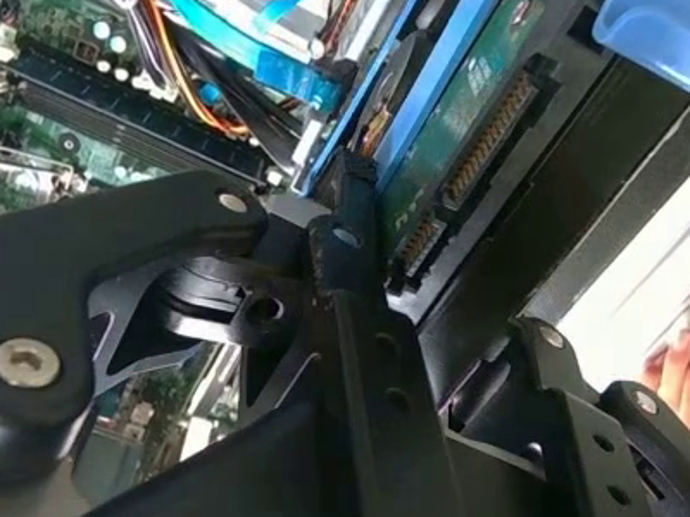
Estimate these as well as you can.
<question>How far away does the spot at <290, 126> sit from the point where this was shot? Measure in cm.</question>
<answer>Approximately 30.3 cm.</answer>
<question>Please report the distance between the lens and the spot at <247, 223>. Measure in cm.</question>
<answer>Approximately 10.7 cm.</answer>
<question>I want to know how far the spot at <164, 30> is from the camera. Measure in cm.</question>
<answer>Approximately 29.0 cm.</answer>
